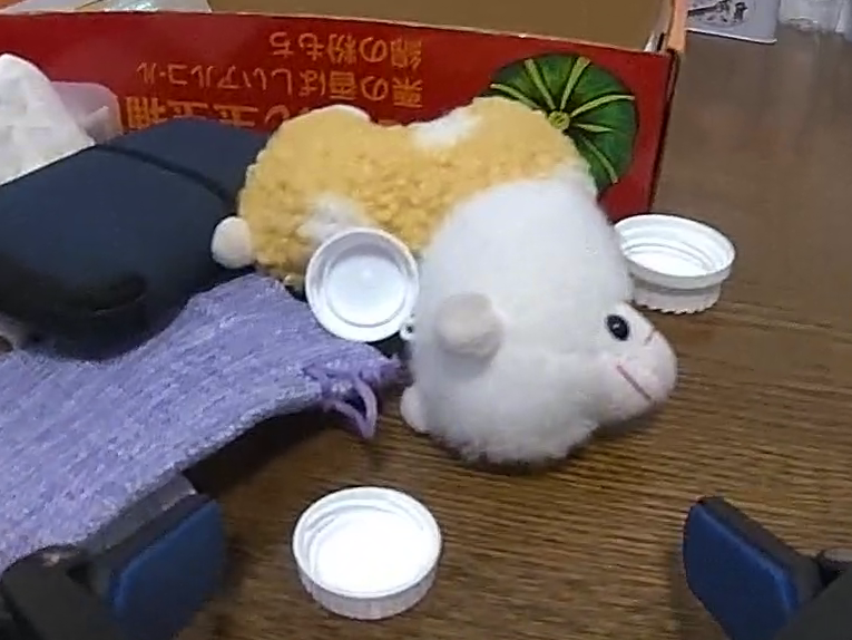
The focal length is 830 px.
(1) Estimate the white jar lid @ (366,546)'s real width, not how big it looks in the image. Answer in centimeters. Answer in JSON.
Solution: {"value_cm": 3.0}
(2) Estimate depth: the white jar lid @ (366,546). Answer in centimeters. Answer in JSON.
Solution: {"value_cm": 16.3}
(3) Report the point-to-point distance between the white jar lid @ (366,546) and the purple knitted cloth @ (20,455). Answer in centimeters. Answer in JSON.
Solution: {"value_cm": 8.6}
